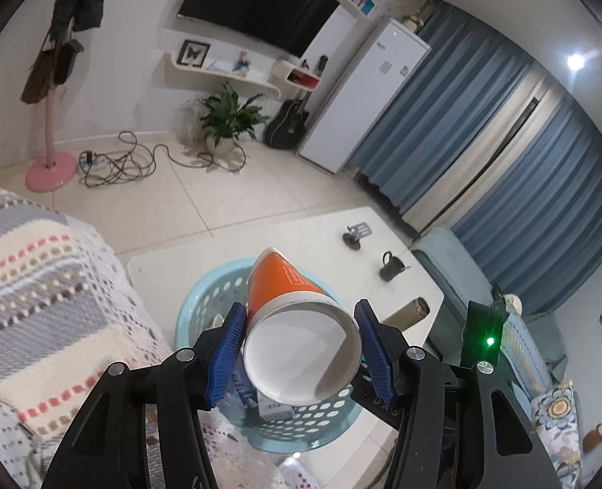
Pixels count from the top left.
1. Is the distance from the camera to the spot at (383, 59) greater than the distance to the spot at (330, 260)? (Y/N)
Y
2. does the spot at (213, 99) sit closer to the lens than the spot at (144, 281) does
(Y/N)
N
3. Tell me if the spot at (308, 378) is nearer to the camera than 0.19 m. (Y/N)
Y
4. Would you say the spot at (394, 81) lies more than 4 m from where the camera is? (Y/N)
N
